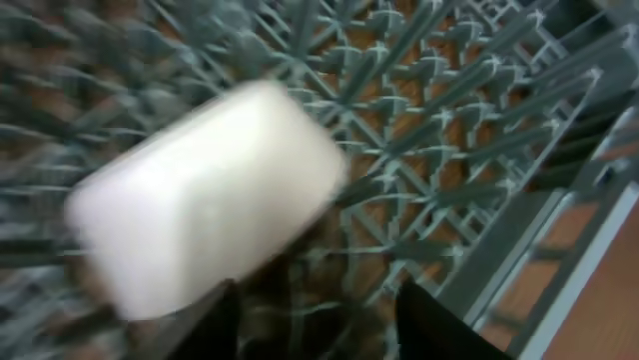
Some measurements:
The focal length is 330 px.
line length the surface at (442, 35) to the surface at (469, 267):
19.4 centimetres
nearer to lens (the surface at (44, 265) / the surface at (507, 202)):
The surface at (44, 265)
the surface at (26, 201) z distance from camera:
20.2 centimetres
est. distance the surface at (308, 293) to the surface at (507, 202):
17.6 centimetres
how much farther the surface at (442, 35) is than the surface at (460, 270):
3.7 centimetres
the surface at (469, 267) depth value:
23.6 centimetres
the surface at (308, 293) observed depth:
22.5 centimetres
Distance (the surface at (44, 265), the surface at (26, 201)):
4.3 centimetres
